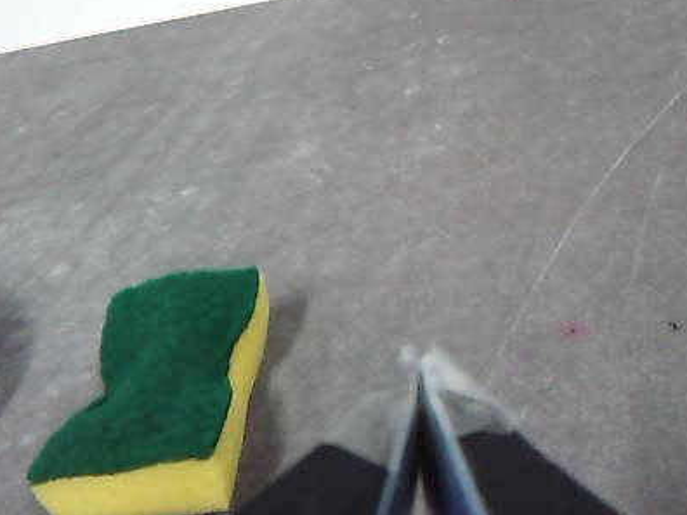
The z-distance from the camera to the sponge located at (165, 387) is 28.9 cm.
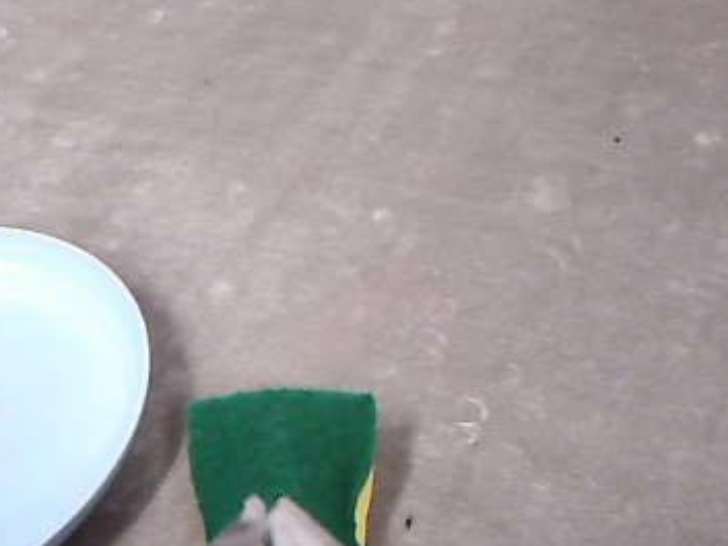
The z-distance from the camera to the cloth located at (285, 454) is 30.1 cm.
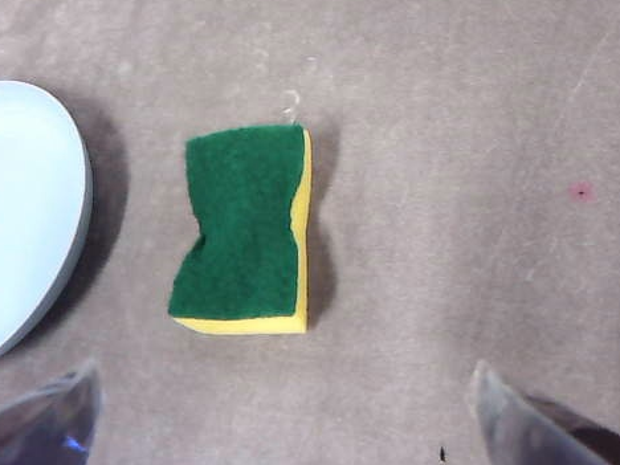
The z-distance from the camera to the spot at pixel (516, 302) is 26.7 cm.
